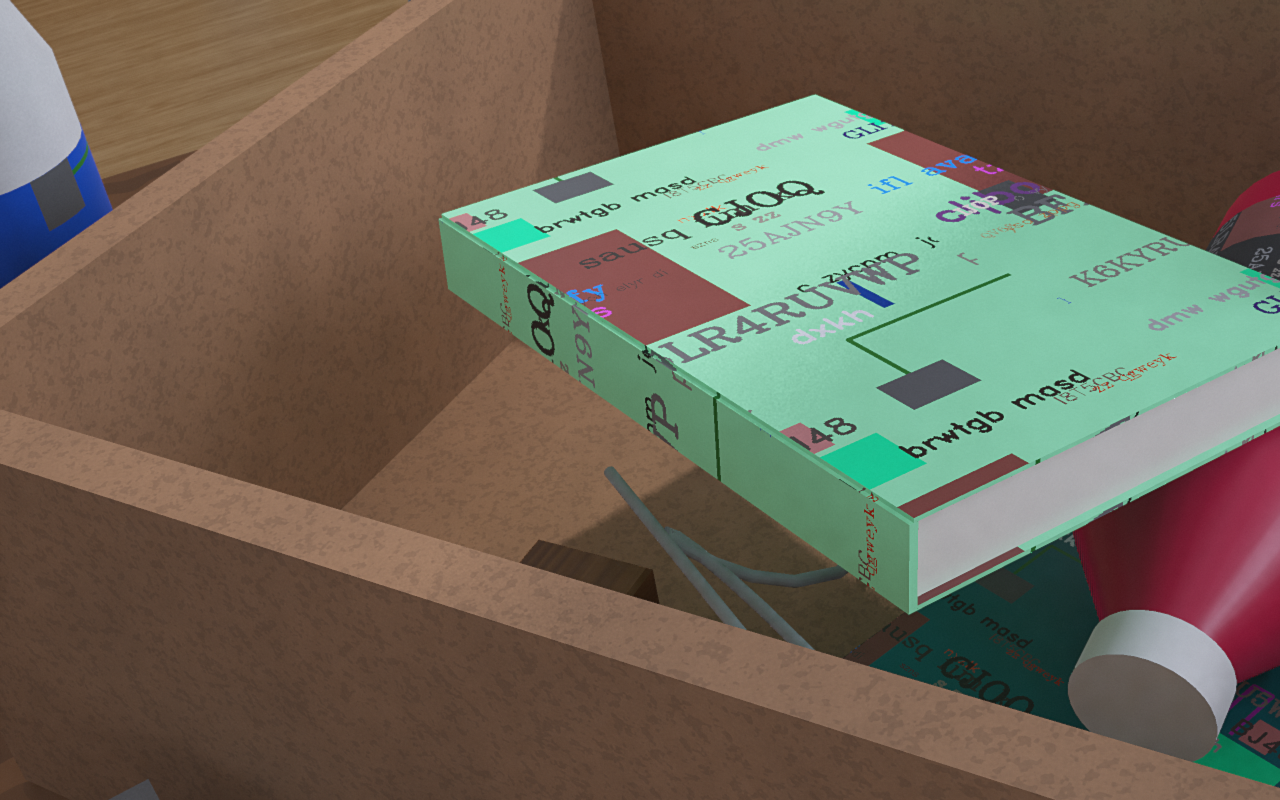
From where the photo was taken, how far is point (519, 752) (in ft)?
1.020

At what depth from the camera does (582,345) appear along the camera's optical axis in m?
0.382

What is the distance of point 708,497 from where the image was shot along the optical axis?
1.619 ft

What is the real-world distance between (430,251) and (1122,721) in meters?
0.264

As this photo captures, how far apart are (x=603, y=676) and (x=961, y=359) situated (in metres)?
0.108

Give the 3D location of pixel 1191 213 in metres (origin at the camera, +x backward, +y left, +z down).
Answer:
(-0.506, -0.161, -0.054)

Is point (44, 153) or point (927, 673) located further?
point (44, 153)

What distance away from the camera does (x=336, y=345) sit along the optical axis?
498 mm

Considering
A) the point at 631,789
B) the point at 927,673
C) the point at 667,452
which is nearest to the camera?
the point at 631,789

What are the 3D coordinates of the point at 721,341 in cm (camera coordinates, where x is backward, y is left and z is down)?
(-35.9, -1.7, -1.2)

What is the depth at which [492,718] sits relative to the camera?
1.014 ft

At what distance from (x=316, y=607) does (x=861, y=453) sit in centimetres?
10.4

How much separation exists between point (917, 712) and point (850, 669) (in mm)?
14

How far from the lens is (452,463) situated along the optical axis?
525 mm

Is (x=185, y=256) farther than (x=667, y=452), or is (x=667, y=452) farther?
(x=667, y=452)

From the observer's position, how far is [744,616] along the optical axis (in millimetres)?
452

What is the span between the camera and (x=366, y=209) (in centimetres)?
49.8

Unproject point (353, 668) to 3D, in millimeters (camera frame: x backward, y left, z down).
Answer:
(-325, 54, 50)

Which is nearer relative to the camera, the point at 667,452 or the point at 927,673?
the point at 927,673

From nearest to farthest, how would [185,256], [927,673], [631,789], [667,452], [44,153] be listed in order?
1. [631,789]
2. [927,673]
3. [185,256]
4. [44,153]
5. [667,452]

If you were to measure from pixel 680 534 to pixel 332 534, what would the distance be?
12.6 cm

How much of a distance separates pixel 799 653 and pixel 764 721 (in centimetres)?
1.3

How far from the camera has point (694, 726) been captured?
0.912ft
